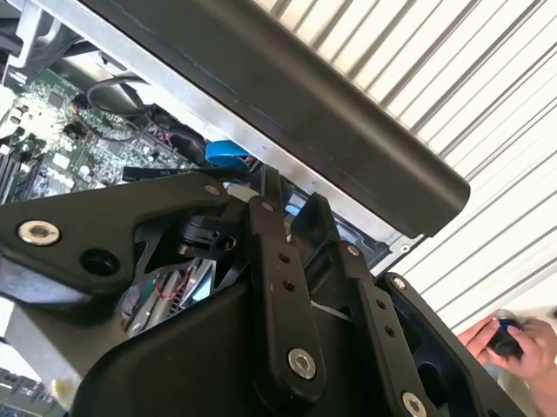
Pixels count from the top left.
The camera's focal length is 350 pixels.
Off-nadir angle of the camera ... 30 deg
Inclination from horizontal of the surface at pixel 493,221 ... 0 deg
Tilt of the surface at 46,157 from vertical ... 89 deg
